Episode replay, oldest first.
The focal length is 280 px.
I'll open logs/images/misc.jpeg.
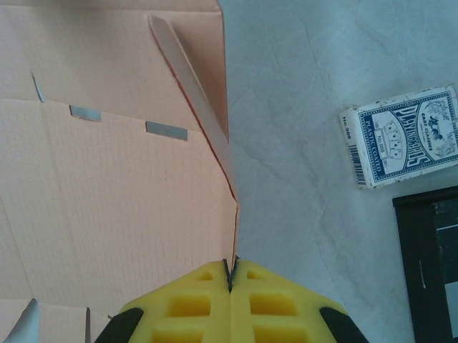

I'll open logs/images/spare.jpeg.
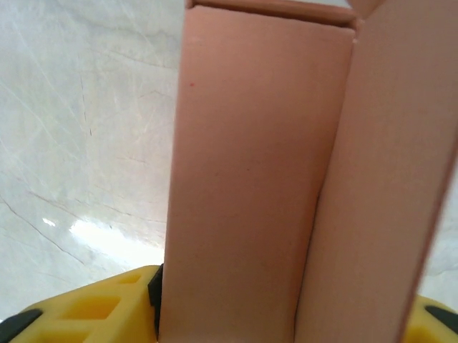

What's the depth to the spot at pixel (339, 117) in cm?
I'd estimate 6.4 centimetres.
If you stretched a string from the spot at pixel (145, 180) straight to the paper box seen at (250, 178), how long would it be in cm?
Straight line: 11.7 centimetres.
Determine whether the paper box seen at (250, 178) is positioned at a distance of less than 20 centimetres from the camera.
yes
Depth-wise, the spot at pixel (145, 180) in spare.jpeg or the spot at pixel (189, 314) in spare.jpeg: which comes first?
The spot at pixel (189, 314) in spare.jpeg, I think.
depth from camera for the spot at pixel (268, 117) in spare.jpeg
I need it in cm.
Maybe 6.4 centimetres.
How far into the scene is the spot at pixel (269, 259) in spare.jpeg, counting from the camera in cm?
Close to 7.2 centimetres.
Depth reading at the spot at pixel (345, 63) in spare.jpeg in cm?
About 6.1 centimetres from the camera.
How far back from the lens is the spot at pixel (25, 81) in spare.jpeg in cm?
15.5 centimetres.
